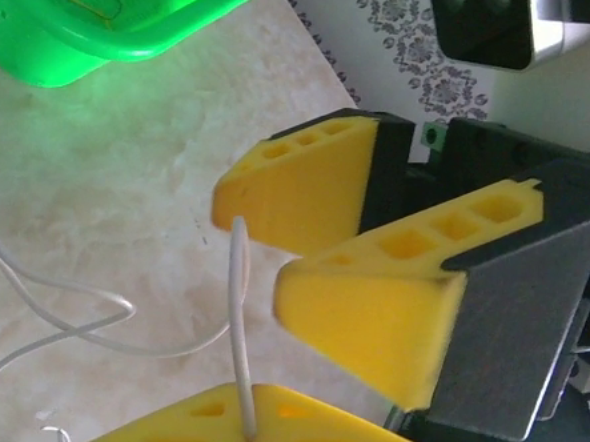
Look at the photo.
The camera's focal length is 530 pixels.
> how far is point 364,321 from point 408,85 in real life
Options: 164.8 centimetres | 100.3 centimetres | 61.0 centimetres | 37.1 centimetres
61.0 centimetres
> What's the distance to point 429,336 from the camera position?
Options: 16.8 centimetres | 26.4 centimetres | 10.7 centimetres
10.7 centimetres
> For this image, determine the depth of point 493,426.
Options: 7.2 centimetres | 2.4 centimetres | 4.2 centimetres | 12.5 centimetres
12.5 centimetres
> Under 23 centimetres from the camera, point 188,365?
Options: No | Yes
No
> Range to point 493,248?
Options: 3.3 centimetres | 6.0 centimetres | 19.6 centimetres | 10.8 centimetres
10.8 centimetres
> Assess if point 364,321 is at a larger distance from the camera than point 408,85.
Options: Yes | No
No
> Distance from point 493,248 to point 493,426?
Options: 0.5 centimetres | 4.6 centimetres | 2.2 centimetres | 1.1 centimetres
4.6 centimetres
